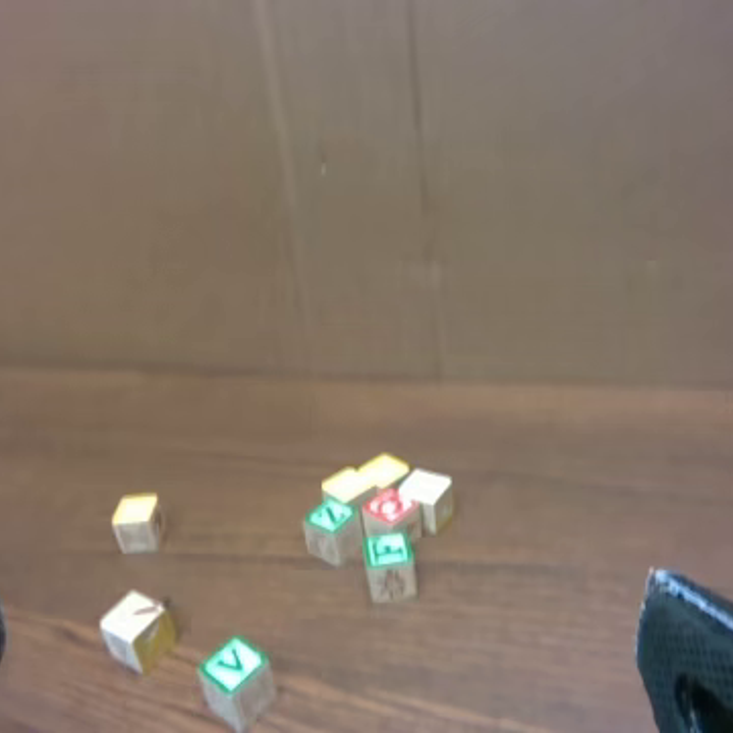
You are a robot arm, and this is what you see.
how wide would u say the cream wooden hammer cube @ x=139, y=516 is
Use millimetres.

Roughly 36 mm.

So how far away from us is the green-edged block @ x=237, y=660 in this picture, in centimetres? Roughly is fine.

Approximately 36 cm.

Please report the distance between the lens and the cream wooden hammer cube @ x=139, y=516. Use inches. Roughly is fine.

20 in.

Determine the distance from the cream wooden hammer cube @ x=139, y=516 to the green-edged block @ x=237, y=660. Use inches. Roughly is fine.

~7 in

